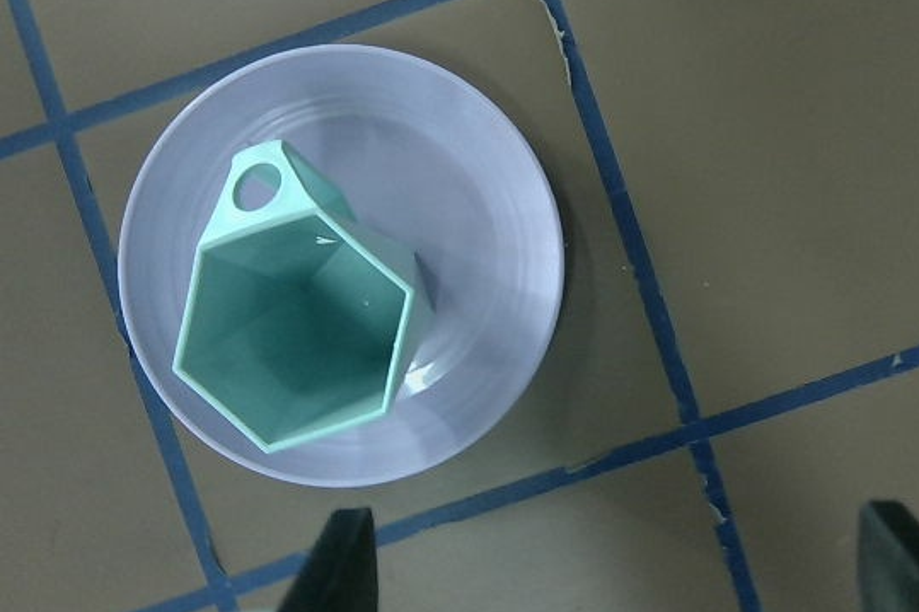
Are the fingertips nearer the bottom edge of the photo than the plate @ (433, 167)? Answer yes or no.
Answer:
Yes.
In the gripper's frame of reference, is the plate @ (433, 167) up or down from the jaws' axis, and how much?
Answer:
About 6.6 cm up.
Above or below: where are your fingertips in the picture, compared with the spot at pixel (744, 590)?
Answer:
In the picture, the fingertips are above the spot at pixel (744, 590).
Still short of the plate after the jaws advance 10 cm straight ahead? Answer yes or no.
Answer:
Yes.
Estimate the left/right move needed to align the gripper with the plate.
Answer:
Estimate: 6.9 cm to the left.
